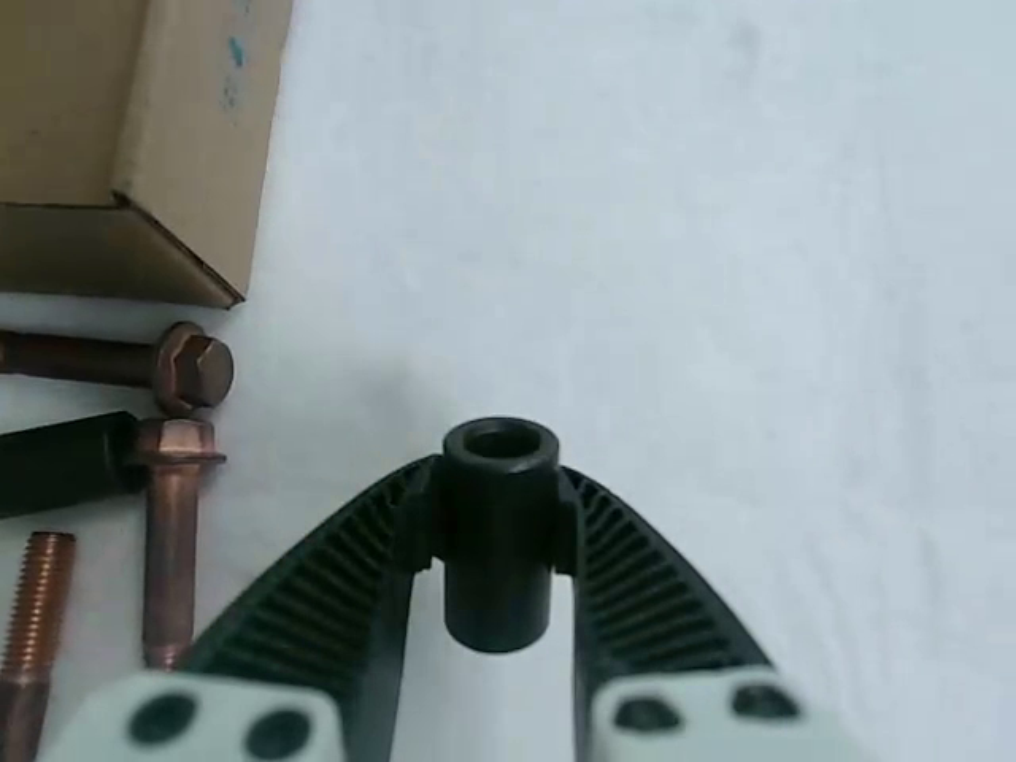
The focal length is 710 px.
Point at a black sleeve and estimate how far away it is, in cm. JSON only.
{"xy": [497, 565], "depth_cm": 12.1}
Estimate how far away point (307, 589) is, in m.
0.10
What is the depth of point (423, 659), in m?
0.15
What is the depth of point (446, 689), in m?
0.15
